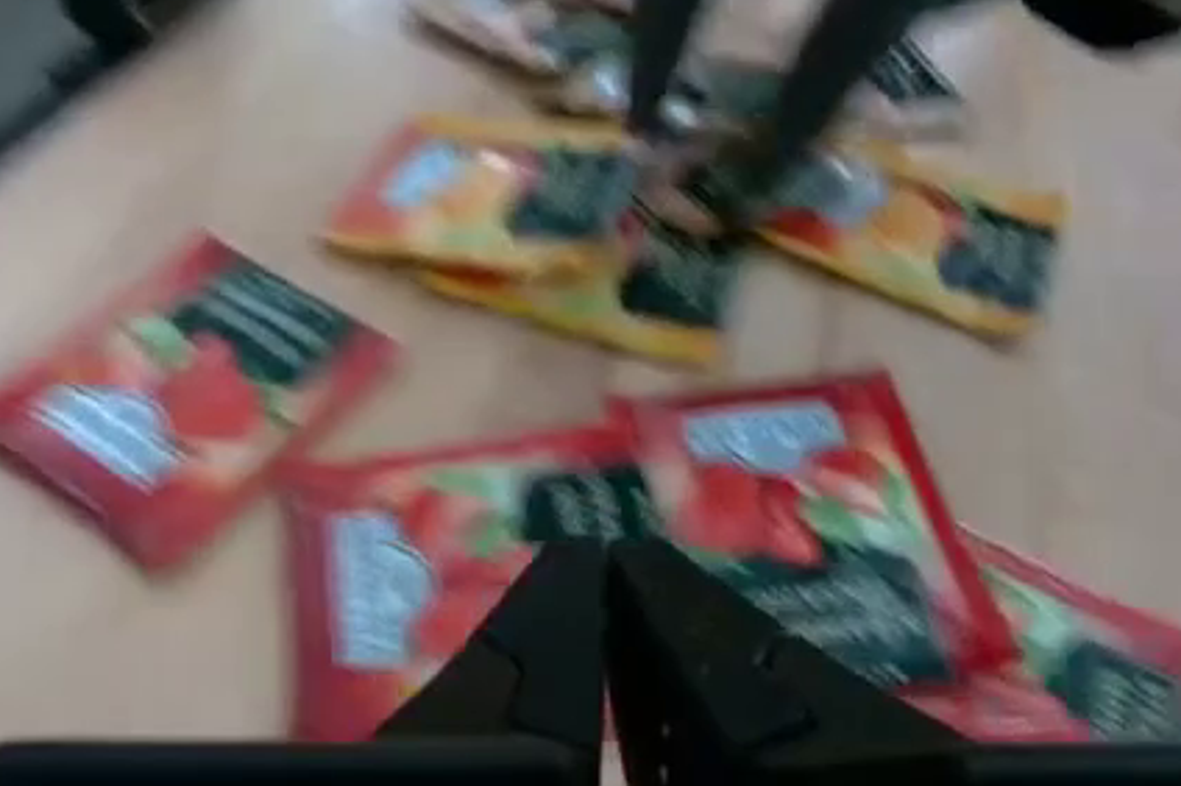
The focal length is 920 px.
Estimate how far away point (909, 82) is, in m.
0.307
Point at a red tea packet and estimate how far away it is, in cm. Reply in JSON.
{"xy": [1132, 670], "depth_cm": 16.8}
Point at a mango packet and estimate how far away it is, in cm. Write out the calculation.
Pixel: (488, 196)
Opposite edges: (355, 188), (624, 204)
Size in the image = √((624 - 355)² + (204 - 188)²) = 269 px
Physical size ≈ 7.5 cm
Depth = focal length × physical size / size in the image = 920 × 7.5 / 269 = 25.7 cm
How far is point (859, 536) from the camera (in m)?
0.178
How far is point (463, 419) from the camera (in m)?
0.206
